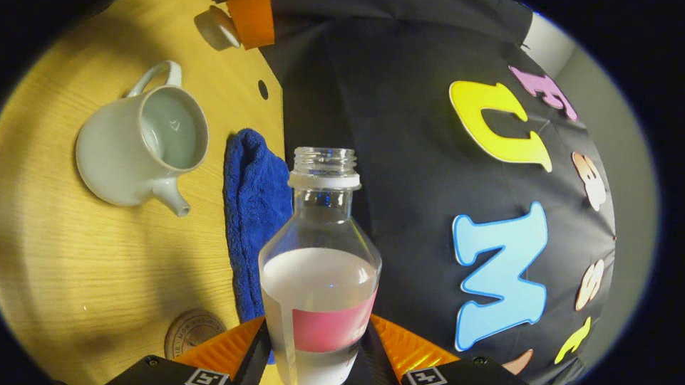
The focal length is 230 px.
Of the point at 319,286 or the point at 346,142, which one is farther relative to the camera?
the point at 346,142

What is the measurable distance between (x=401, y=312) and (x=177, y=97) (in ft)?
1.653

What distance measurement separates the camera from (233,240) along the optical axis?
0.218 metres

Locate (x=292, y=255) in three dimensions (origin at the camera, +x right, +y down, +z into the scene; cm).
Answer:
(-1.8, 2.5, 7.7)

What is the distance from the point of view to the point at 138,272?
3.87 inches

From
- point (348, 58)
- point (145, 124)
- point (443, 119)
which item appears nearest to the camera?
point (145, 124)

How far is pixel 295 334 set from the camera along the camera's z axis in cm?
7.4

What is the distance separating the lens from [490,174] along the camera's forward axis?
0.441m

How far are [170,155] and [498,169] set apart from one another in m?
0.578

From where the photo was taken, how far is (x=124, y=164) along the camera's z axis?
71mm

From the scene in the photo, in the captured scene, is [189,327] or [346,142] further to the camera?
[346,142]

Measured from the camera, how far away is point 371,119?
1.648 ft

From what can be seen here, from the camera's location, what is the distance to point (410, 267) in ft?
1.377

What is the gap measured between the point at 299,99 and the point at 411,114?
11.46 inches

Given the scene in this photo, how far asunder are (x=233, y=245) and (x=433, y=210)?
383 millimetres

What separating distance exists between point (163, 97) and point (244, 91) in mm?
306

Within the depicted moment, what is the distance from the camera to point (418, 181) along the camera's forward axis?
0.460 metres

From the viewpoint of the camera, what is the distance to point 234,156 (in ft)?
0.846

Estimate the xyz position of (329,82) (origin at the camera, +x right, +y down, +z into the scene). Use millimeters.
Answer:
(-24, -346, 557)

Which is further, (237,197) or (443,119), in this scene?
(443,119)

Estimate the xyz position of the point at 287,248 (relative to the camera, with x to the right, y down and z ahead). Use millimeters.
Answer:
(-20, 23, 79)

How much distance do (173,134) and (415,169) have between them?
17.27 inches

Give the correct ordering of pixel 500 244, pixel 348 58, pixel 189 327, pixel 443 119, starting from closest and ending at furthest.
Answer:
pixel 189 327 < pixel 500 244 < pixel 443 119 < pixel 348 58
